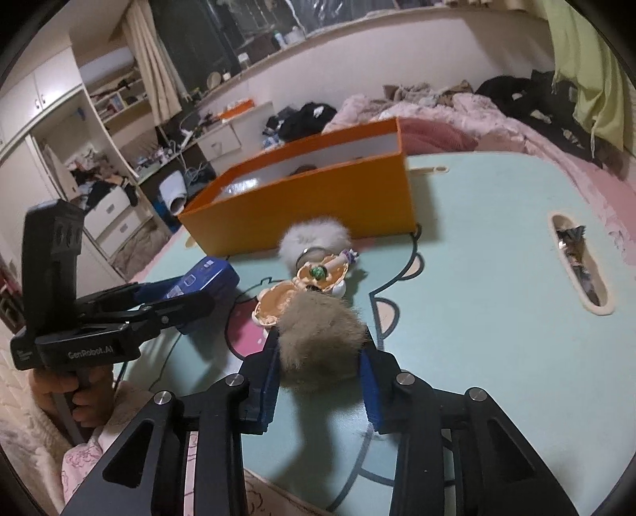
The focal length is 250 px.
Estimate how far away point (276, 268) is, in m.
0.22
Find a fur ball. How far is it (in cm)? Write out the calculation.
Position in the image: (328, 233)
Endpoints: (279, 257), (343, 225)
Size in the image = sqrt((343 - 279)^2 + (257 - 225)^2) = 72 px
Physical size ≈ 5.3 cm
Depth = focal length * physical size / size in the image = 250 * 5.3 / 72 = 18.4 cm
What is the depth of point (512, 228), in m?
0.14
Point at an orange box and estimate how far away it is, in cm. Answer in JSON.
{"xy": [358, 183], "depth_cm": 15.8}
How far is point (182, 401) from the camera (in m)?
0.07
